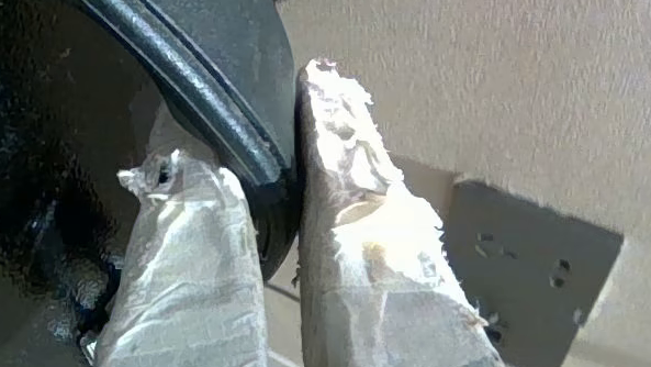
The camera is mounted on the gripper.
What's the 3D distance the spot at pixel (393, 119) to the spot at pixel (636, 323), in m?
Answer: 0.21
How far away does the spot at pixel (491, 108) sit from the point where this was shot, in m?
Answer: 0.41
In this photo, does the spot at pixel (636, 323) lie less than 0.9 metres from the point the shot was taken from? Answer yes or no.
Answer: yes
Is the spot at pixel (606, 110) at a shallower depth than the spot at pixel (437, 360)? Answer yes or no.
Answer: no
